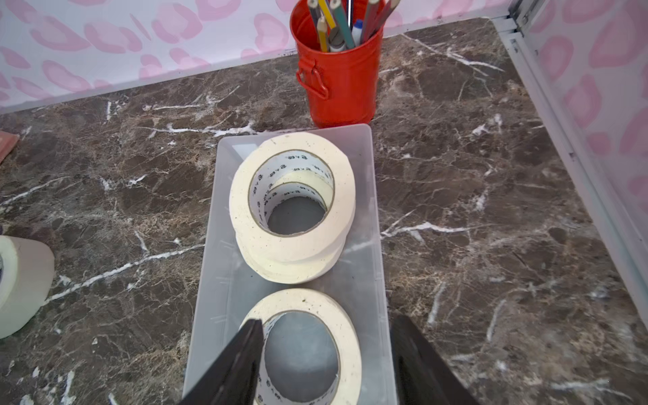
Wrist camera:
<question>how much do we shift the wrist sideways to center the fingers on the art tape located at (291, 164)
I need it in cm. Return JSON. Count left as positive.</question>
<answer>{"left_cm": 3.4}</answer>
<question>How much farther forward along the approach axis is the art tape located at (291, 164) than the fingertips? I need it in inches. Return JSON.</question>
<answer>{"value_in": 6.7}</answer>
